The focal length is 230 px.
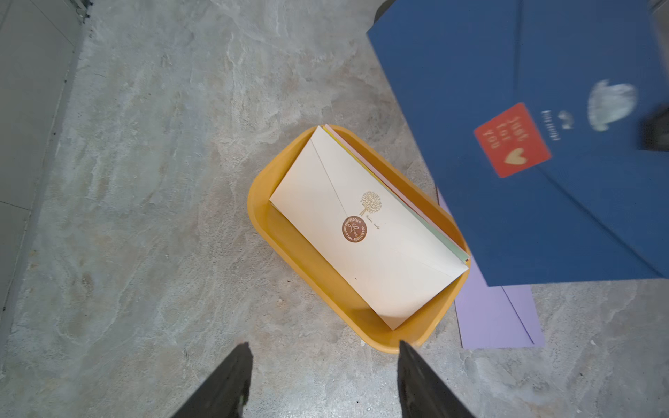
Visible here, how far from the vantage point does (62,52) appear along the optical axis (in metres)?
0.374

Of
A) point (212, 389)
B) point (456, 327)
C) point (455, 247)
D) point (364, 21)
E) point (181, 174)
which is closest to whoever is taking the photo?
point (212, 389)

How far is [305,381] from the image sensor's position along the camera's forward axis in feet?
0.889

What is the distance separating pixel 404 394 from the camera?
8.4cm

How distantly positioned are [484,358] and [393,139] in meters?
0.302

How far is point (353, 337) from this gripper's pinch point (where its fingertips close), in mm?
213

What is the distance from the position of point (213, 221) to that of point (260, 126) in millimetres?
150

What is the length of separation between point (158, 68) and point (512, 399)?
0.660 m

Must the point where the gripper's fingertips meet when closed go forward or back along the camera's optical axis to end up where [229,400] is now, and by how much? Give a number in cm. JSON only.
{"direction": "back", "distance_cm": 2.3}

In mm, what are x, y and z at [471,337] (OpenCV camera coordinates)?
(185, 142, 296)

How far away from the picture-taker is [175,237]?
1.001 feet

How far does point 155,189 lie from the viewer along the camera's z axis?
320 millimetres

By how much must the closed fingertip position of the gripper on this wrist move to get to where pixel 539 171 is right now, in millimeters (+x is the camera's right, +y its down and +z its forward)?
(136, -78, 54)

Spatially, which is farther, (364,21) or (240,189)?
(364,21)

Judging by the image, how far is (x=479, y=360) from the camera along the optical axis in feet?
0.951

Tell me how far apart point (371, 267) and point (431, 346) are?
0.120 meters

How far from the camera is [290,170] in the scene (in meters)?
0.302

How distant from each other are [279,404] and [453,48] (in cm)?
34.9

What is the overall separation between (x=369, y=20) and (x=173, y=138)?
1.283ft

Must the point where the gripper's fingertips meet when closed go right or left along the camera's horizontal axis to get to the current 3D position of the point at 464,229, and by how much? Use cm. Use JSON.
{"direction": "right", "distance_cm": 11.5}

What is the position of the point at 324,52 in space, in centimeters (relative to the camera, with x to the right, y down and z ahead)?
(-0.2, -26.6, 40.1)

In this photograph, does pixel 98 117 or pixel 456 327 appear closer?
pixel 456 327

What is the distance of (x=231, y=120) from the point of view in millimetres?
355

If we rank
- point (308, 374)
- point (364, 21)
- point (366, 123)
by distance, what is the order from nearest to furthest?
1. point (308, 374)
2. point (366, 123)
3. point (364, 21)

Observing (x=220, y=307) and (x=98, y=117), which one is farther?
(x=98, y=117)

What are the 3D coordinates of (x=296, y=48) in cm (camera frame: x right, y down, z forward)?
(-5.1, -27.1, 40.0)

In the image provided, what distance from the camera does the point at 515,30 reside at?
0.133 meters
